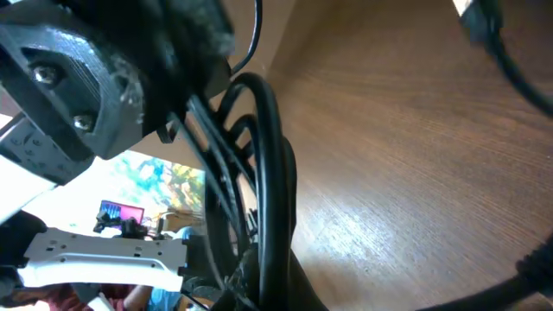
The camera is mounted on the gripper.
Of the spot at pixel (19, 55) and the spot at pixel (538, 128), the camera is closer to the spot at pixel (19, 55).
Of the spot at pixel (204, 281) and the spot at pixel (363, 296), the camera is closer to the spot at pixel (363, 296).
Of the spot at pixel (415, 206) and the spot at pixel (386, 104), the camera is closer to the spot at pixel (415, 206).
